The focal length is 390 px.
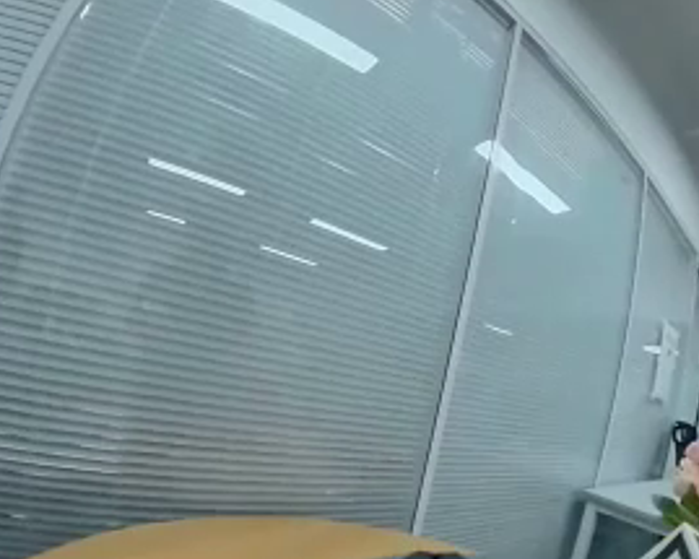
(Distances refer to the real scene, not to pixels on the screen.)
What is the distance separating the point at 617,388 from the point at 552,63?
1.424 metres

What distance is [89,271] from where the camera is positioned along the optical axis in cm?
67.1

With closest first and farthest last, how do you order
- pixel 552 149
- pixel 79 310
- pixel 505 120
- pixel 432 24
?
pixel 79 310 → pixel 432 24 → pixel 505 120 → pixel 552 149

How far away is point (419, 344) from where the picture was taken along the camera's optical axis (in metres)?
0.986

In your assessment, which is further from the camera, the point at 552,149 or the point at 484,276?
the point at 552,149

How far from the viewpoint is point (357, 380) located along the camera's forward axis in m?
0.897

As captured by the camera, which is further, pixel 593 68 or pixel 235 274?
pixel 593 68

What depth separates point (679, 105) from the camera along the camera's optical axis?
2083mm

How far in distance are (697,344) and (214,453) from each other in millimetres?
3306

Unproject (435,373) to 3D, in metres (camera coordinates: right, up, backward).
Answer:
(0.226, -0.246, -1.003)

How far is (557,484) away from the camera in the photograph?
1.261 m

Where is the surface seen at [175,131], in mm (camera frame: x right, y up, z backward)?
(-338, 293, -755)

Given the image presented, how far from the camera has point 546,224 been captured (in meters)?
1.256

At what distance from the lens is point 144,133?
0.727 m

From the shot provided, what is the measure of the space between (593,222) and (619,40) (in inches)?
46.12

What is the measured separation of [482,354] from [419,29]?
94.4cm

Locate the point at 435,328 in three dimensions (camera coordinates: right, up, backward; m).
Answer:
(0.225, -0.127, -1.011)

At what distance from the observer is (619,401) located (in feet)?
4.959

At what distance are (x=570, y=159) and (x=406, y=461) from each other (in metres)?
1.243

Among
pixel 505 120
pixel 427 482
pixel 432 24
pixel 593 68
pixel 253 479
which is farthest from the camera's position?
pixel 593 68

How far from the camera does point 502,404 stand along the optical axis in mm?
1114

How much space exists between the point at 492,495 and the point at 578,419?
542mm

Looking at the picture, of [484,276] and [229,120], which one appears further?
[484,276]
